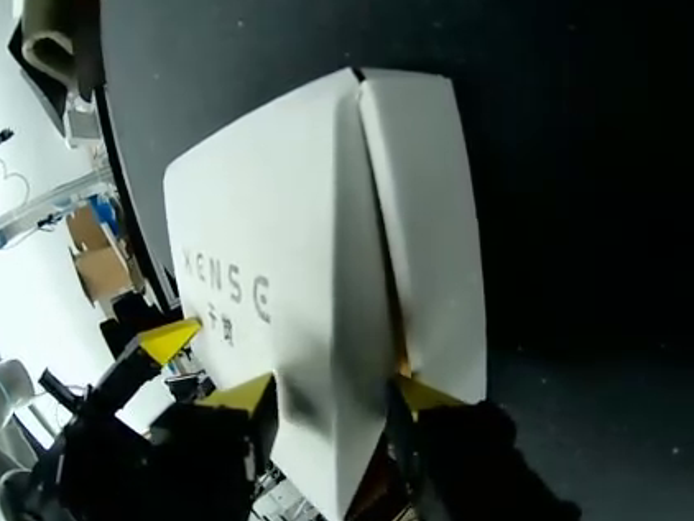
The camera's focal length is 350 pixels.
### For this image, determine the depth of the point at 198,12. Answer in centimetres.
17.8 centimetres.

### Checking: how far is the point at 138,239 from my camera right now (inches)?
46.0 inches.

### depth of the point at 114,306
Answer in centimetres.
212.3 centimetres.

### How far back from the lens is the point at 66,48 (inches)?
42.5 inches.

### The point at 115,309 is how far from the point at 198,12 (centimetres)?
257.3 centimetres.

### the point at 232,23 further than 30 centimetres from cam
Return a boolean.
False

